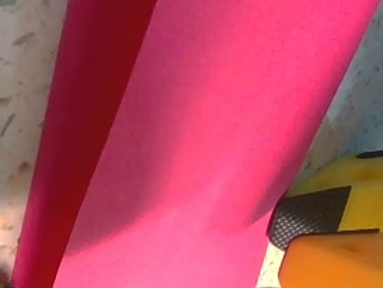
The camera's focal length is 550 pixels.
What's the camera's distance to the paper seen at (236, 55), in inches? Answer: 4 inches
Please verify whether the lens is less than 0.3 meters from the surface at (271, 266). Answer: yes
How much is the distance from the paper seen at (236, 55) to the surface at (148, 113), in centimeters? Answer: 2 centimeters
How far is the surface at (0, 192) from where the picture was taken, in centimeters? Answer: 8 centimeters
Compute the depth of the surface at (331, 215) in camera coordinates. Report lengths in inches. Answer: 7 inches
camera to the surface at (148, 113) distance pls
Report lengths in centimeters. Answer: 9 centimeters
